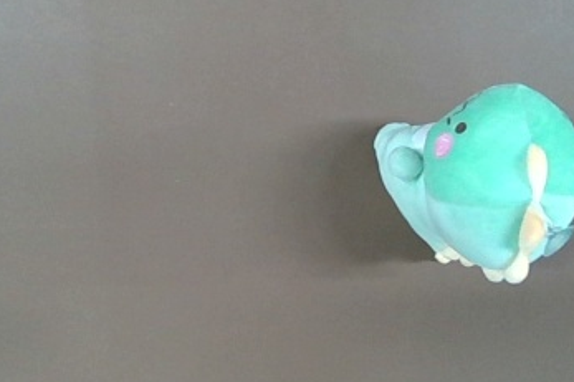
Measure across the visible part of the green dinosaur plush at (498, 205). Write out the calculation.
Physical span ≈ 12.0 cm
Edges: (461, 105), (524, 276)
Span in pixels = √((524 − 461)² + (276 − 105)²) = 182 px
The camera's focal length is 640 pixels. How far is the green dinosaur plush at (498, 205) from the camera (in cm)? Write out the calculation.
Depth = focal length × physical span / span in pixels = 640 × 12.0 / 182 = 42.2 cm
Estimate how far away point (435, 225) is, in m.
0.471
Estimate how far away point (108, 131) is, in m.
0.578
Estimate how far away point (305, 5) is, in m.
0.560
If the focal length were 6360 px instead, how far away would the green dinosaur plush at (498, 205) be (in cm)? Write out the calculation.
Depth = focal length × physical span / span in pixels = 6360 × 12.0 / 182 = 419.3 cm
